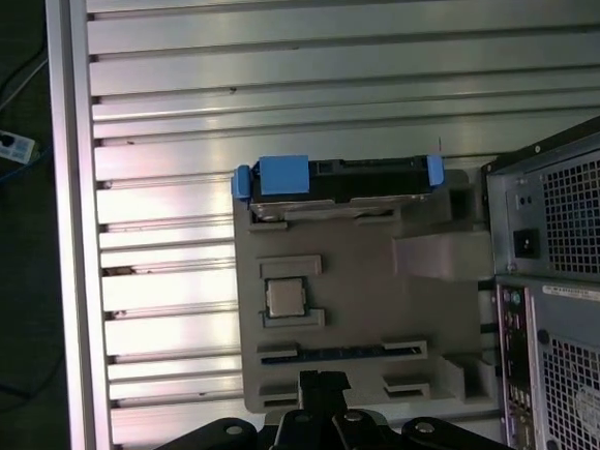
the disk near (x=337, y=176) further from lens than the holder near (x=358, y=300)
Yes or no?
No.

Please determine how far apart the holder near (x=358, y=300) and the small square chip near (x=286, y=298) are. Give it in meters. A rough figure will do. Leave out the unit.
0.07

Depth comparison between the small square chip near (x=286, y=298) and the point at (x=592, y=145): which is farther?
small square chip near (x=286, y=298)

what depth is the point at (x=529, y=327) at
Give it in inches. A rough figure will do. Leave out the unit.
13

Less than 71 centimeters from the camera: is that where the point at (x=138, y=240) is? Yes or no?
Yes.

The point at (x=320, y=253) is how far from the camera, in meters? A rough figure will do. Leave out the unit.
0.37

